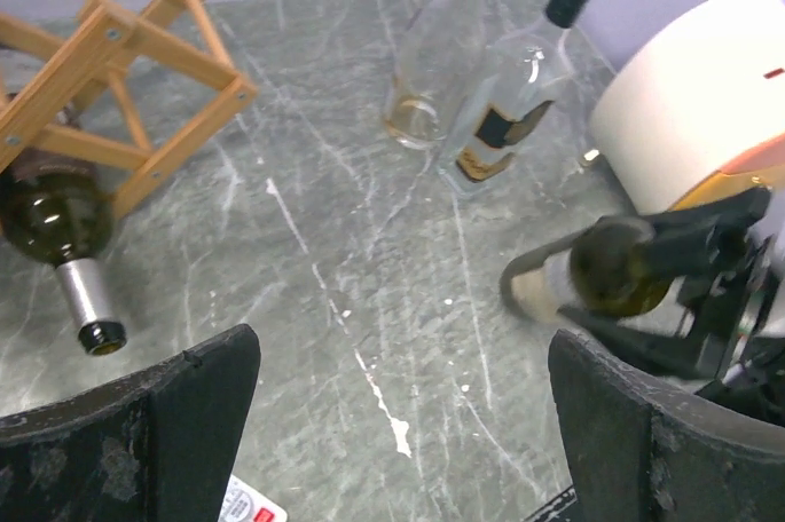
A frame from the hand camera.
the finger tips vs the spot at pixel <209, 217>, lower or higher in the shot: lower
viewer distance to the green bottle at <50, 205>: 14.2 inches
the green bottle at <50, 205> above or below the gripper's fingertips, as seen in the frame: above
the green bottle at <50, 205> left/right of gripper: left
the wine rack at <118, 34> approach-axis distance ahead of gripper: 8.5 inches
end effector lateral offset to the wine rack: left by 7.0 inches
